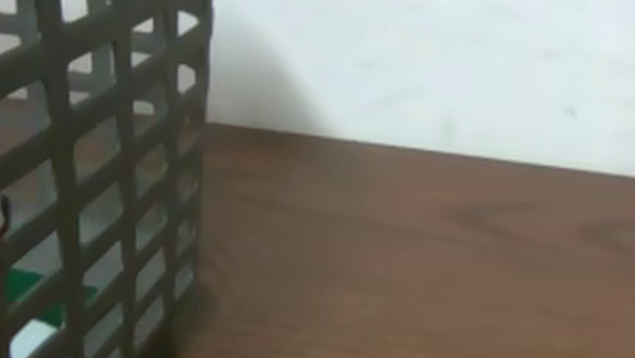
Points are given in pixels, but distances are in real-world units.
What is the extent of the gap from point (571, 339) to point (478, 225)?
12.6 centimetres

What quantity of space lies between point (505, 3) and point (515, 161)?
0.118 meters

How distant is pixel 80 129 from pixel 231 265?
8.79 inches

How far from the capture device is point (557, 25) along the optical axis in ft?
1.831

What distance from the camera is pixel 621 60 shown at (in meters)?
0.554

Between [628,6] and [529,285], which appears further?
[628,6]

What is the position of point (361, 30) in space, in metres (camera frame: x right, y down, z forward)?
(0.035, -0.106, 0.600)

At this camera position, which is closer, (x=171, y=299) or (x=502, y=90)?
(x=171, y=299)

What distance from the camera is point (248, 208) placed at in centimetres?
53.2

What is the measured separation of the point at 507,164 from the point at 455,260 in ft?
0.510

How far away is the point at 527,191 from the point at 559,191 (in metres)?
0.024

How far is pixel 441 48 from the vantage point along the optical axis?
0.588 metres

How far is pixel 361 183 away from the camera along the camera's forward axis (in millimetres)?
569

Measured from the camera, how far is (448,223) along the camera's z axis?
517mm

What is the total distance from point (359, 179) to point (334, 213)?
2.18 inches

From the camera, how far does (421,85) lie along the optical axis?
603 millimetres

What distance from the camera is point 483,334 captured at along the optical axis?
1.332ft

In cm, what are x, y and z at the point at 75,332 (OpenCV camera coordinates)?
(-8.1, 5.3, 28.4)

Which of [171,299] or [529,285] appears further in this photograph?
[529,285]

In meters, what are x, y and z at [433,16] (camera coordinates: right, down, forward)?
(0.084, -0.115, 0.580)

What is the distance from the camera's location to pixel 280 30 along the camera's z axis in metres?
0.617

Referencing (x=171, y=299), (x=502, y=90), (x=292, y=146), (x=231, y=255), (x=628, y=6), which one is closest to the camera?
(x=171, y=299)

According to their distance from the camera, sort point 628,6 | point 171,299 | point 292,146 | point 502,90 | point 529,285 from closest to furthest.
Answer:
point 171,299 → point 529,285 → point 628,6 → point 502,90 → point 292,146
